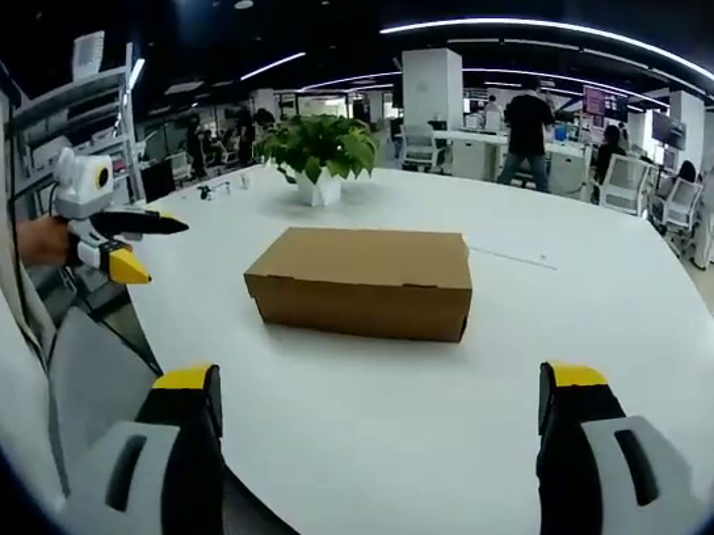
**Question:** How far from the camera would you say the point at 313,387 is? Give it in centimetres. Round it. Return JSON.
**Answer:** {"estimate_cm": 30}

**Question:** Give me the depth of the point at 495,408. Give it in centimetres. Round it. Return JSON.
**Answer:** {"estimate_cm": 25}

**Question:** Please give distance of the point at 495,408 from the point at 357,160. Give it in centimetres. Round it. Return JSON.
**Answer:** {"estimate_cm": 73}

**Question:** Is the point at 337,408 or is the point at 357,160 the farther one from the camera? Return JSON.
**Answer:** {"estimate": "point at 357,160"}

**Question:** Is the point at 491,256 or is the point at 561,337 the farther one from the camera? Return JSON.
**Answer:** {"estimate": "point at 491,256"}

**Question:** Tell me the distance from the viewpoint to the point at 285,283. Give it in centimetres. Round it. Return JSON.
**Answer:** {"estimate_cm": 35}

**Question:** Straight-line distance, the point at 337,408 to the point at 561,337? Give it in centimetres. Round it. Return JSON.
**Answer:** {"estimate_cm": 31}

